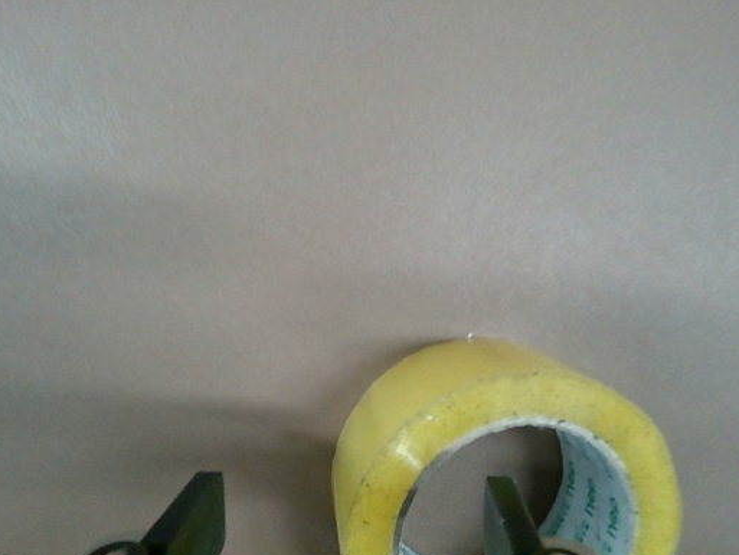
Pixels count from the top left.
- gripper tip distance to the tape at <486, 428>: 1.9 inches
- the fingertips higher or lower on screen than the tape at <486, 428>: lower
